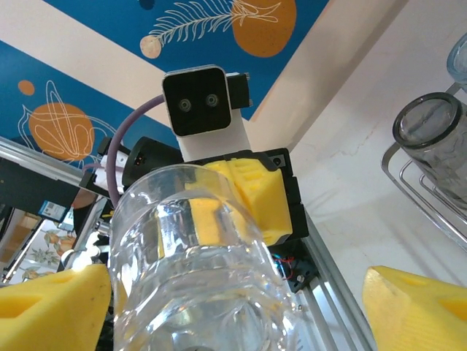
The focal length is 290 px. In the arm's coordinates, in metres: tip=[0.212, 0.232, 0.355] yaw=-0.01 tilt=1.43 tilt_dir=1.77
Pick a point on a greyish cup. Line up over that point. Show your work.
Greyish cup: pixel (430, 128)
Where the gripper would land: (236, 278)
Error right in the image: about 0.058 m
Error up in the image: about 0.179 m
Image right, in the arm's axes = (cos(yaw), sin(yaw)) = (cos(-0.01), sin(-0.01)) = (1.000, -0.010)
Image up, in the arm's axes = (-sin(yaw), cos(yaw)) = (0.010, 1.000)
Move = error right * image right + error up * image up = 0.058 * (1.000, -0.010) + 0.179 * (0.010, 1.000) = (0.060, 0.178) m
New position = tip + move = (0.212, 0.232) + (0.060, 0.178) = (0.272, 0.410) m
Distance to move = sqrt(0.060^2 + 0.178^2) = 0.188 m
Lined up already (within 0.02 m)? 0.188 >= 0.02, so no
